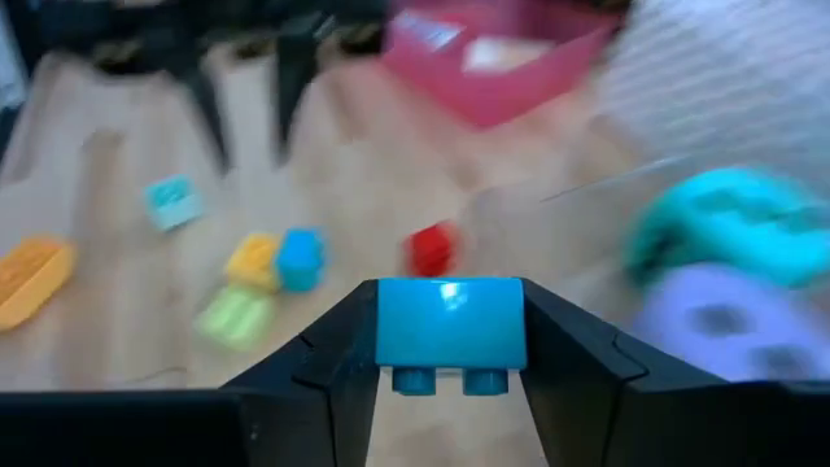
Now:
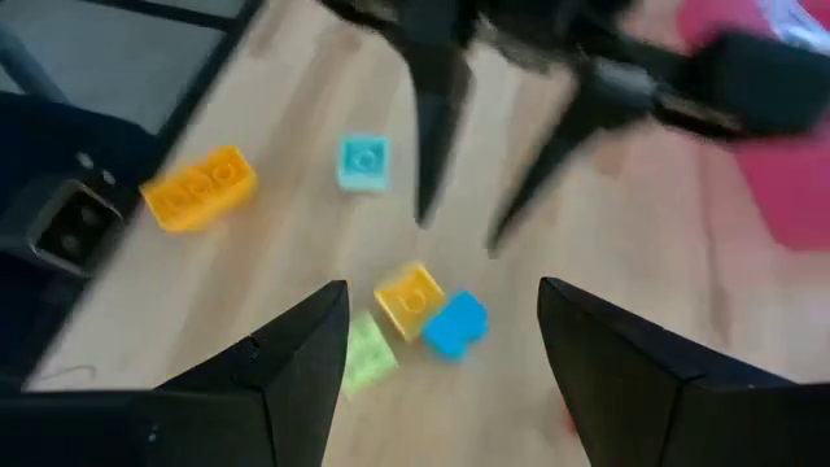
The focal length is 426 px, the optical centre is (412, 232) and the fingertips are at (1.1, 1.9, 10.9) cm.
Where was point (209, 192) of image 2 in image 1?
[25, 275]
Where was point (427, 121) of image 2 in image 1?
[199, 91]
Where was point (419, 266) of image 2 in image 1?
[252, 232]
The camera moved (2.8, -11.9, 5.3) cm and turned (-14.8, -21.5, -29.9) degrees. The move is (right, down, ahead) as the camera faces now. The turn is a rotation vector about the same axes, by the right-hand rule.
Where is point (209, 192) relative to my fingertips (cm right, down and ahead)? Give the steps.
In image 1: (25, 275)
Lens distortion: small
With the camera's turn undone = (25, 275) rotated by (14.8, 21.5, 29.9) degrees = (283, 39)
Disparity in y = 39 - 192 = -153 px
Pixels from centre = 39 - 232 = -193 px
Depth = (focal length · move down - pixels from centre · move ahead) / disparity = (426 · (-11.9) - (-193) · 5.3) / (-153) = (-5069.4 - (-1022.9)) / (-153) = -4046.5 / (-153) = 26.4 cm
Right of the camera = (x - centre x) · depth / focal length = (209 - 412) · 26.4 / 426 = -12.6 cm
Down from the camera = (y - centre y) · depth / focal length = (192 - 232) · 26.4 / 426 = -2.5 cm
Offset = (right, down, depth) - fingertips = (-12.6, -2.5, 26.4) - (1.1, 1.9, 10.9) = (-13.7, -4.4, 15.5) cm
Would closing now pinch that exact spot? no
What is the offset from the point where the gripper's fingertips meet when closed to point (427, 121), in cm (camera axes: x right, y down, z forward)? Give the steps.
In image 1: (199, 91)
Lens distortion: small
With the camera's turn undone = (199, 91) rotated by (14.8, 21.5, 29.9) degrees = (482, -81)
Disparity in y = -81 - 121 = -202 px
Pixels from centre = -81 - 232 = -313 px
Depth = (focal length · move down - pixels from centre · move ahead) / disparity = (426 · (-11.9) - (-313) · 5.3) / (-202) = (-5069.4 - (-1658.9)) / (-202) = -3410.5 / (-202) = 16.9 cm
Right of the camera = (x - centre x) · depth / focal length = (427 - 412) · 16.9 / 426 = 0.6 cm
Down from the camera = (y - centre y) · depth / focal length = (121 - 232) · 16.9 / 426 = -4.4 cm
Offset = (right, down, depth) - fingertips = (0.6, -4.4, 16.9) - (1.1, 1.9, 10.9) = (-0.5, -6.3, 6.0) cm
Would closing now pinch that exact spot? no
